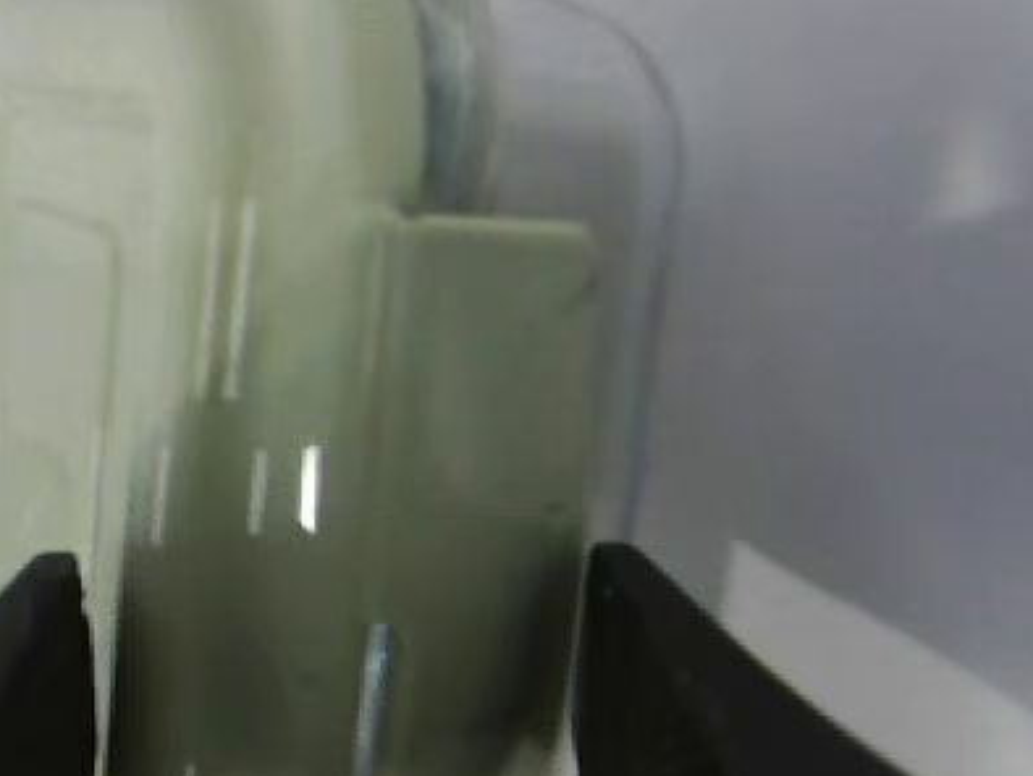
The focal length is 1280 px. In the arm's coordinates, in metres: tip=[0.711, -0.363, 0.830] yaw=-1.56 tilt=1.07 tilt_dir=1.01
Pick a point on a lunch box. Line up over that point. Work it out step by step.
Lunch box: pixel (276, 441)
Where the gripper would land: (323, 636)
Error right in the picture ≈ 0.015 m (as if seen from straight overhead; perspective puts the point's pixel left of the landing spot)
Error up in the picture ≈ 0.019 m
Picture right, in the arm's axes = (cos(yaw), sin(yaw)) = (cos(-1.56), sin(-1.56)) = (0.011, -1.000)
Picture up, in the arm's axes = (-sin(yaw), cos(yaw)) = (1.000, 0.011)
Move = error right × picture right + error up × picture up = 0.015 × (0.011, -1.000) + 0.019 × (1.000, 0.011) = (0.019, -0.015) m
Target = tip + move = (0.711, -0.363) + (0.019, -0.015) = (0.730, -0.378) m
Length of the move = √(0.019² + (-0.015)²) = 0.024 m
Already lined up (within 0.02 m)? 0.024 ≥ 0.02, so no
